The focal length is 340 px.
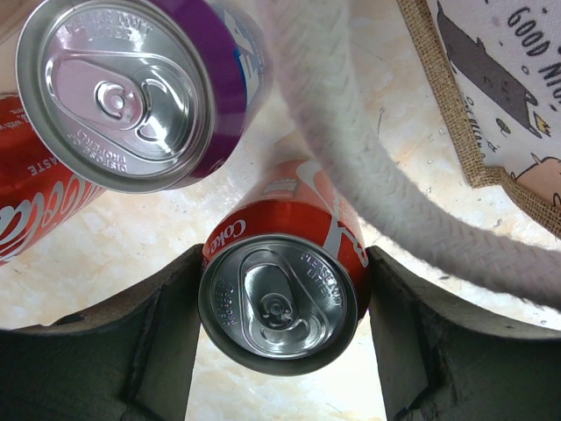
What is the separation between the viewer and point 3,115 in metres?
0.134

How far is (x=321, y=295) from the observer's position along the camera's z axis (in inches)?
4.51

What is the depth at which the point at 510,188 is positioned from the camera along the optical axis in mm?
183

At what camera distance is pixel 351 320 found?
0.384 feet

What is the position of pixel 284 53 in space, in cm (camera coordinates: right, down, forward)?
(0.0, -8.7, 18.7)

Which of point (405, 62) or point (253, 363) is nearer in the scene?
point (253, 363)

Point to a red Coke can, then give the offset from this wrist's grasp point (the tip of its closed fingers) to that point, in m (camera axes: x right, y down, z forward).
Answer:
(279, 294), offset (-0.003, 0.009, -0.035)

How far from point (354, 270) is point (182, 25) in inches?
3.51

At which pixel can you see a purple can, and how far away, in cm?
(131, 88), 9.1 cm

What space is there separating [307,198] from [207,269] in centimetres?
4.4

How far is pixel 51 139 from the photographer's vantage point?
102 mm

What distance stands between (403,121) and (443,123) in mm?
23

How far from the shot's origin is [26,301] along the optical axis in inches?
11.28

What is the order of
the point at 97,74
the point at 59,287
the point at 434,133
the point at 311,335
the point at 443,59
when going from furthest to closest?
the point at 59,287
the point at 434,133
the point at 443,59
the point at 311,335
the point at 97,74

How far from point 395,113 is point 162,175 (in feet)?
0.480

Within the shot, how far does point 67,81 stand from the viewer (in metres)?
0.093

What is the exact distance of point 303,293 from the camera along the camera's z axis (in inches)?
4.51

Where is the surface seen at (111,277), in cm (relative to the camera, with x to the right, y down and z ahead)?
(-13.7, 5.3, 26.9)

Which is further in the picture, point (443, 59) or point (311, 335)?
point (443, 59)
